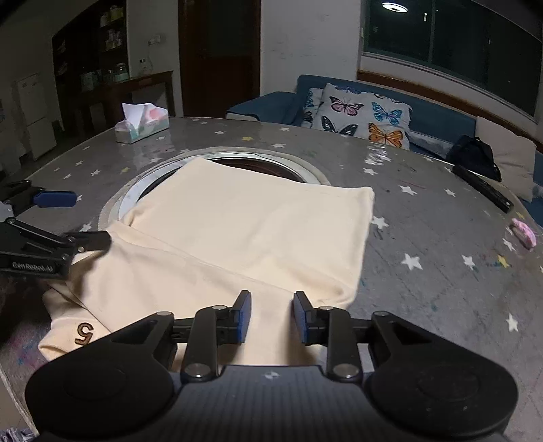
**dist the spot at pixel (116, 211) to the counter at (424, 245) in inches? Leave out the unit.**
15.5

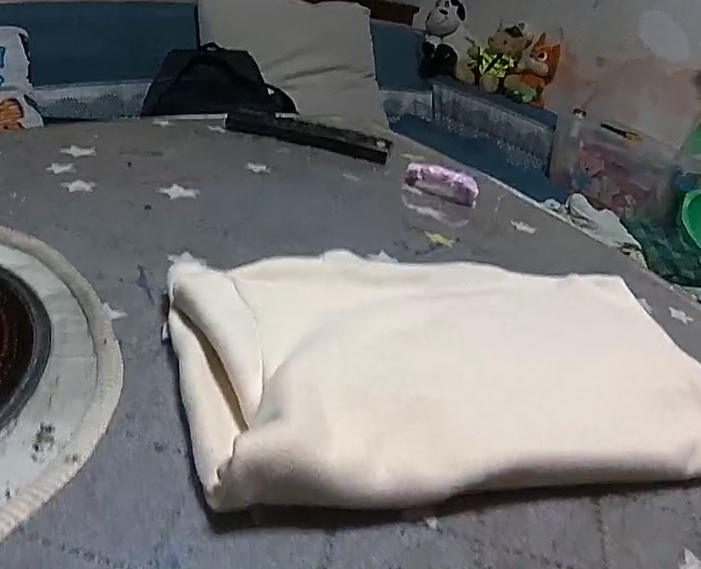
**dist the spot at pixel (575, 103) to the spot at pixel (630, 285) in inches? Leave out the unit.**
75.4

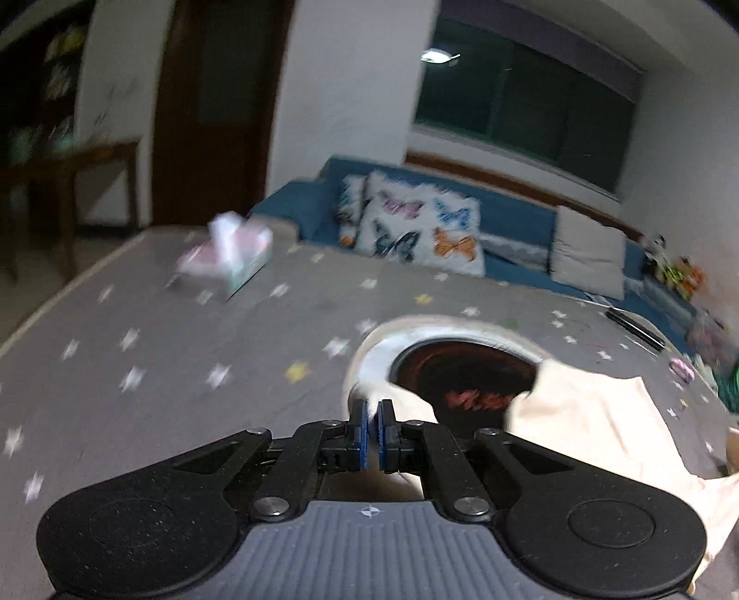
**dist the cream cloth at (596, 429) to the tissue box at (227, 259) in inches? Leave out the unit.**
19.0

